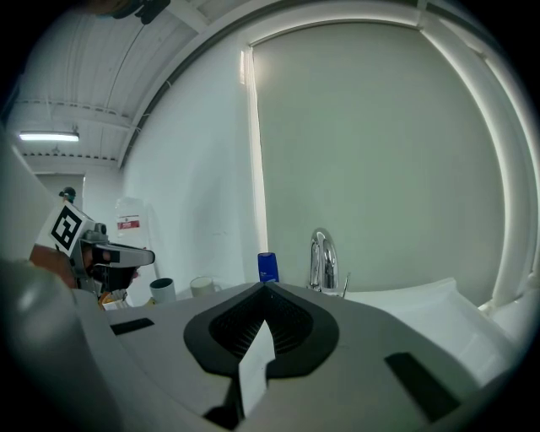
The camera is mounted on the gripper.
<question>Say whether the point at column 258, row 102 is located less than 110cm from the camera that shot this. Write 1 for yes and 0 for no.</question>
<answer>1</answer>
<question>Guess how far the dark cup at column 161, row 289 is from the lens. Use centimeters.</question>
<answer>Roughly 27.8cm</answer>
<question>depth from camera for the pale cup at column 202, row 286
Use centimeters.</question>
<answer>Roughly 36.3cm</answer>
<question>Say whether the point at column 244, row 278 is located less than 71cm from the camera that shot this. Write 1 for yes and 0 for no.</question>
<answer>1</answer>
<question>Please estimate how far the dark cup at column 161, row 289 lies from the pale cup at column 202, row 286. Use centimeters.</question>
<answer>Roughly 13.0cm</answer>
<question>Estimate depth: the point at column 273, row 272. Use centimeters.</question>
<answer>Roughly 32.9cm</answer>
